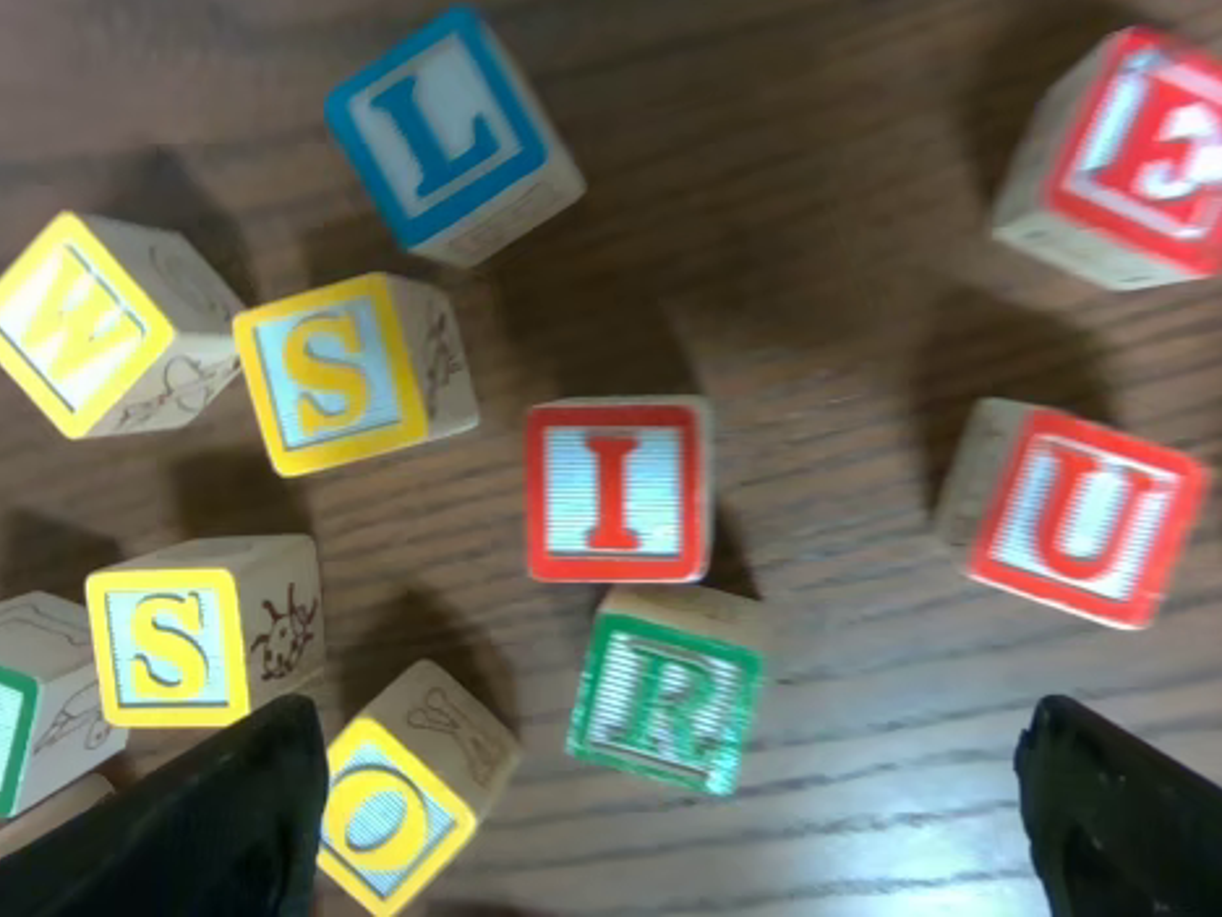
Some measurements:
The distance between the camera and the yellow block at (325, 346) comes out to 146 mm.
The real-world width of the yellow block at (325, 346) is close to 29 mm.
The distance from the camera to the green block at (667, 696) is 147 mm.
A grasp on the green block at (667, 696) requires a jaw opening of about 30 mm.
